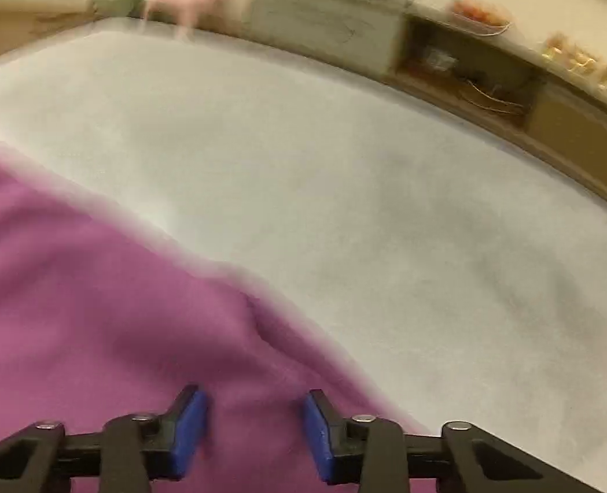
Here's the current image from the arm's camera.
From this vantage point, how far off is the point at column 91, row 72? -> Estimated at 47.1 cm.
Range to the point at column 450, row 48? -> The depth is 143.4 cm.
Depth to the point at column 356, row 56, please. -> Estimated at 143.1 cm.
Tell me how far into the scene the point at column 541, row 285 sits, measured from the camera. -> Approximately 26.5 cm.
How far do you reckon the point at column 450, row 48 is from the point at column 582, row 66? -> Approximately 52.3 cm.
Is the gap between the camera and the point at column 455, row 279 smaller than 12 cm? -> No.
